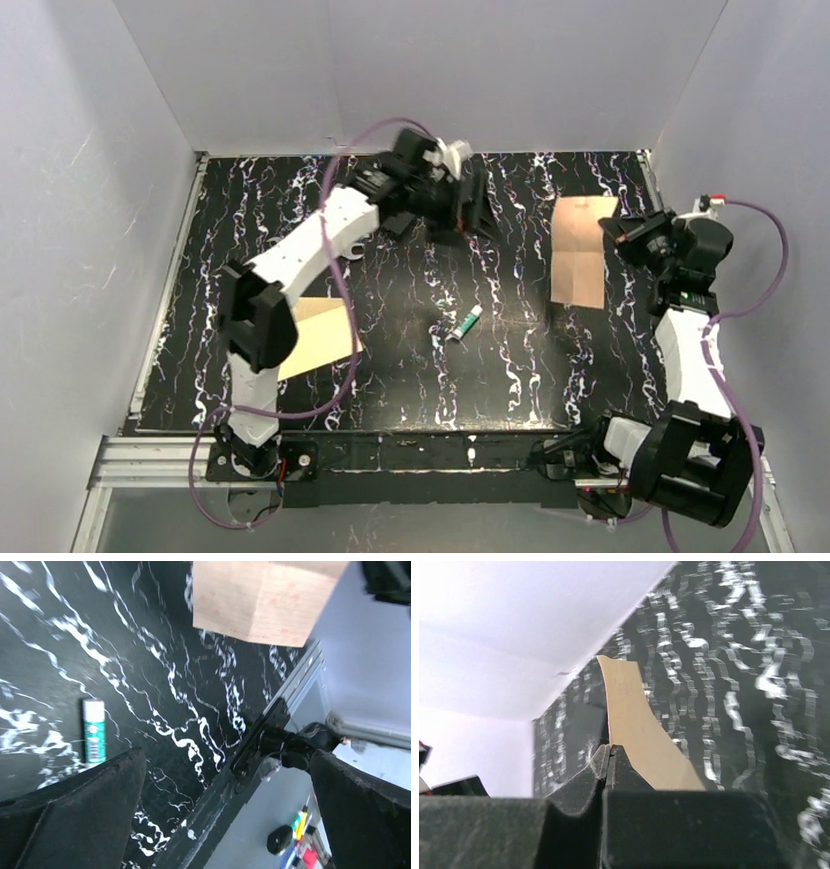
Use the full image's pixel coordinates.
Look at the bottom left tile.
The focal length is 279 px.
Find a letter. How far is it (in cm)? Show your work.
Position in the image: (262, 599)
Opposite edges: (193, 604), (325, 604)
Span in pixels = 325 - 193 = 132 px
Physical span ≈ 13.5 cm
Depth = focal length × physical span / span in pixels = 279 × 13.5 / 132 = 28.5 cm
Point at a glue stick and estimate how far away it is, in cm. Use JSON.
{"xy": [94, 731], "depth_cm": 29.9}
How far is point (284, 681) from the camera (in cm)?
60.4
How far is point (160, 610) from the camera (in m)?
0.349
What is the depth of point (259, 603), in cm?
27.0
